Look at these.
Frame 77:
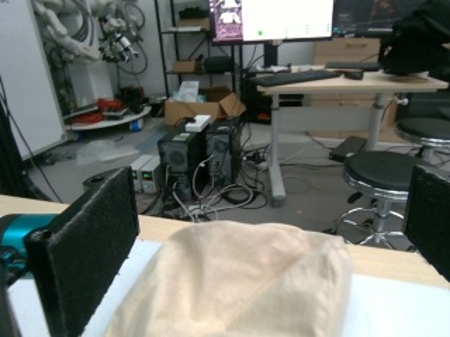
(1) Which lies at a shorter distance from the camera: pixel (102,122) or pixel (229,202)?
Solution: Pixel (229,202).
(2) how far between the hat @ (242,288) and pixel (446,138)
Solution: About 4.4ft.
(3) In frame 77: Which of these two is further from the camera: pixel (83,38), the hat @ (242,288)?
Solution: Pixel (83,38).
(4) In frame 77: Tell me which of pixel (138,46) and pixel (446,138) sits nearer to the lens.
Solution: Pixel (446,138).
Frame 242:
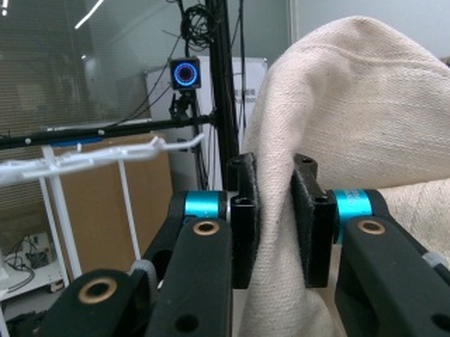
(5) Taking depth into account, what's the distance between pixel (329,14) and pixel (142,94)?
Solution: About 6.3ft.
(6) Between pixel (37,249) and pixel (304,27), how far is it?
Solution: About 10.2ft.
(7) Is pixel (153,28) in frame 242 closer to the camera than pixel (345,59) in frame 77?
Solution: Nope.
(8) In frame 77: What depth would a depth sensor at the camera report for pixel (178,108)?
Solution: About 8.9ft.
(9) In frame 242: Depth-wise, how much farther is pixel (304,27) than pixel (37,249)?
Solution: About 2.9ft.
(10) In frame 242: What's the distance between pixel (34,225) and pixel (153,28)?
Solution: About 6.1ft.
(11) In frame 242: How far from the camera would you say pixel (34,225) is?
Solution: About 7.3ft.
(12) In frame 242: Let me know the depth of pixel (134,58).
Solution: About 8.7ft.
